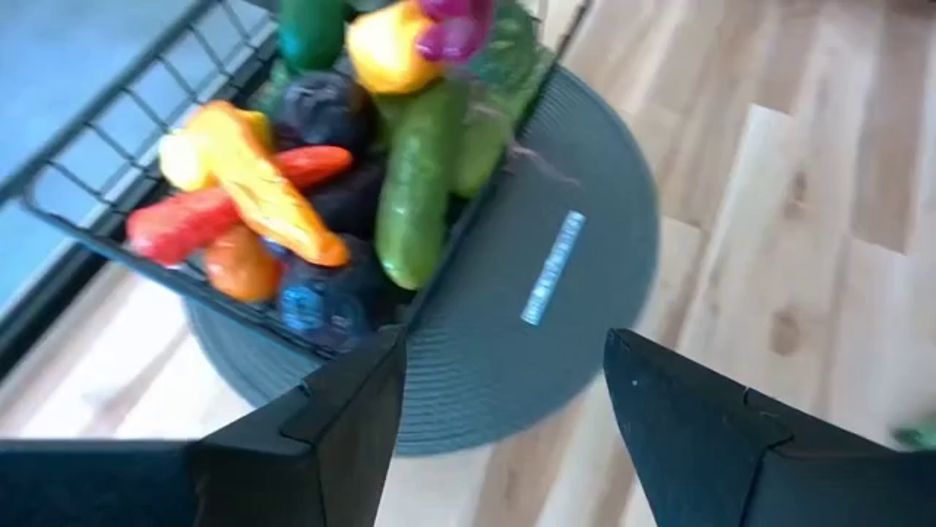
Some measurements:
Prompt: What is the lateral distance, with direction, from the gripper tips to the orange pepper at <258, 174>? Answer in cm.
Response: left 12.0 cm

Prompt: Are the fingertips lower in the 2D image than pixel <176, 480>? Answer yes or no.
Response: no

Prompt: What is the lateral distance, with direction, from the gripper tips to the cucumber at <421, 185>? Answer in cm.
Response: left 3.7 cm

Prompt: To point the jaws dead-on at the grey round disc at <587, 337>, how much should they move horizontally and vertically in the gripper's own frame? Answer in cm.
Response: right 6.9 cm, down 10.0 cm

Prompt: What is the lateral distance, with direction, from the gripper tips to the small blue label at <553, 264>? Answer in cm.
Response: right 4.9 cm

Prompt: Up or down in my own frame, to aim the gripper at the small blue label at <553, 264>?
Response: down

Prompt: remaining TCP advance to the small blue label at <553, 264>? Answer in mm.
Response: approx. 231 mm

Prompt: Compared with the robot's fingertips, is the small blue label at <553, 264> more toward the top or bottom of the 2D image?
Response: top

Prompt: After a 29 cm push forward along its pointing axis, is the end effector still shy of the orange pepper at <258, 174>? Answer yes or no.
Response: no

